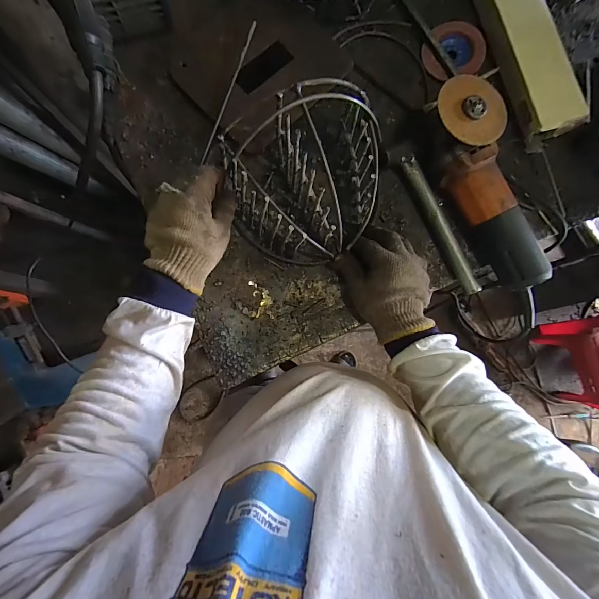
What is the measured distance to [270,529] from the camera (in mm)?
183

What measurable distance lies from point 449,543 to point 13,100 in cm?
121.2

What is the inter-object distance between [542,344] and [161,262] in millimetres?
1609

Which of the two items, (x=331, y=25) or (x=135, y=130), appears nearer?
(x=135, y=130)

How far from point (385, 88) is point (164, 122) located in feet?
1.118

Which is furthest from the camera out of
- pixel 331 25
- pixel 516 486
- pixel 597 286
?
pixel 597 286

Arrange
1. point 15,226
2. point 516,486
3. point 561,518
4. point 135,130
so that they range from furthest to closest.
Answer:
point 15,226, point 135,130, point 516,486, point 561,518

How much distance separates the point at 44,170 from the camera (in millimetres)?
963

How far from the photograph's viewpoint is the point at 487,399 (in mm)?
319

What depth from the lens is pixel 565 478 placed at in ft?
0.844

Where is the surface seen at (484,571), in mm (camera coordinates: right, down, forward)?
(102, 151, 174)

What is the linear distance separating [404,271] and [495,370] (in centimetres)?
123.9

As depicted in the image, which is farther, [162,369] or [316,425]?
[162,369]

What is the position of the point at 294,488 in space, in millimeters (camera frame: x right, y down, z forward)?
(-3, 127, 210)

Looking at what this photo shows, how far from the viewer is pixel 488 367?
4.435 feet

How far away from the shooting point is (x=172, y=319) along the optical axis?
1.056 ft

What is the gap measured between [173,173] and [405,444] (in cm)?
43.6

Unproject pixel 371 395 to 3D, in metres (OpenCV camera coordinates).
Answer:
(0.077, 0.102, 0.335)

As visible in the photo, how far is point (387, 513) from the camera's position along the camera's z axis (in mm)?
212

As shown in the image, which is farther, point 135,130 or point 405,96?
point 405,96

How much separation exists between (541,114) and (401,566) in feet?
1.916

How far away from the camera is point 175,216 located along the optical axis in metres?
0.330

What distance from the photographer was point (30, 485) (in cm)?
23.9
